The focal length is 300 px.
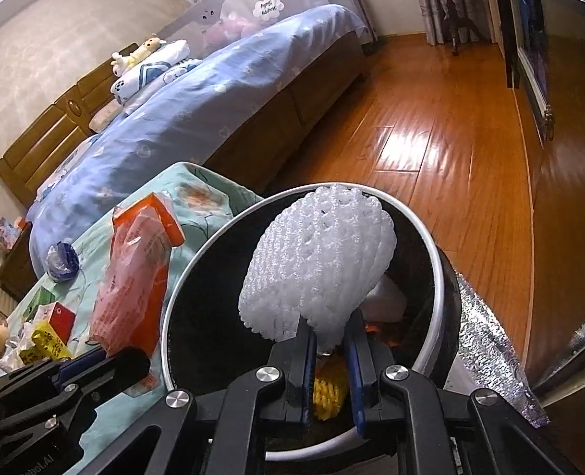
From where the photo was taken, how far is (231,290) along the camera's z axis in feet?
0.855

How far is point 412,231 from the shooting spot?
0.166m

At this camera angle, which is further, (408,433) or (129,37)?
(129,37)

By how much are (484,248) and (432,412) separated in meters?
0.698

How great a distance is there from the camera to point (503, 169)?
2.406 ft

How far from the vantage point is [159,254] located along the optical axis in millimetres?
156

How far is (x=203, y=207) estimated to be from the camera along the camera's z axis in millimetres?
343

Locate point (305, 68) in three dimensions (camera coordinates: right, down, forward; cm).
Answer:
(3.6, -69.8, 109.7)

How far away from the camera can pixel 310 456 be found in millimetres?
106

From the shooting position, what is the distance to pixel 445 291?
13.2cm

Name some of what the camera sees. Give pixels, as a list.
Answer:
- white foam fruit net (321, 271)
- white box (388, 300)

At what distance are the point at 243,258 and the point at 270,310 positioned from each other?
156 millimetres

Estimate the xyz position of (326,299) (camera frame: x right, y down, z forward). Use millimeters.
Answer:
(12, 22, 106)

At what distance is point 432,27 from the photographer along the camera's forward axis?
5.163ft

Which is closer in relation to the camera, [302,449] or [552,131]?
[302,449]

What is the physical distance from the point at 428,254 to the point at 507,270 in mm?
573

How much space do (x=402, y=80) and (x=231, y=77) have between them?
3.324 ft

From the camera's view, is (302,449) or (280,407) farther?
(302,449)
